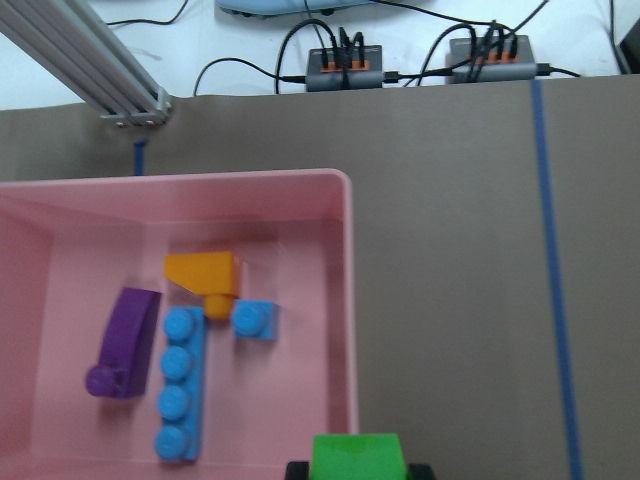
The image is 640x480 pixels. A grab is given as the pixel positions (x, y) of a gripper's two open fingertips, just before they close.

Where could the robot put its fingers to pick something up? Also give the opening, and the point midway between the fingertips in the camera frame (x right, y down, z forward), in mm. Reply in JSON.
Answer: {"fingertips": [[229, 322], [289, 321]], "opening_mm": 53, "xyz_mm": [-53, 72, 396]}

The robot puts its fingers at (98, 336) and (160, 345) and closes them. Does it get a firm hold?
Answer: Yes

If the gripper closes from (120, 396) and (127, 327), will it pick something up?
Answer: No

